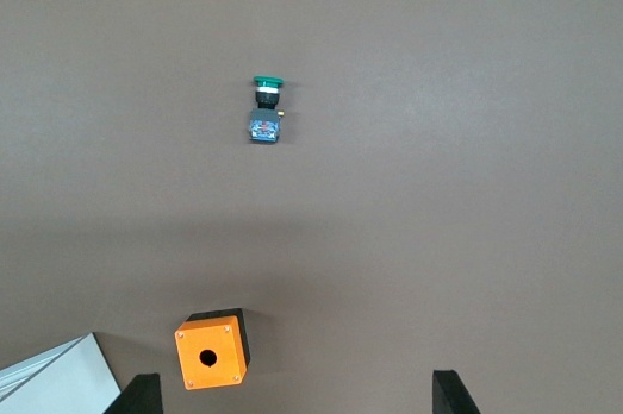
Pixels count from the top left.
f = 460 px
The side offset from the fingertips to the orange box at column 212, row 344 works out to 127 millimetres to the left.
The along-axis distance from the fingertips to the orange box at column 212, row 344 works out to 389 millimetres.
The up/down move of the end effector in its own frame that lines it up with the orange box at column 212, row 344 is 149 millimetres down.
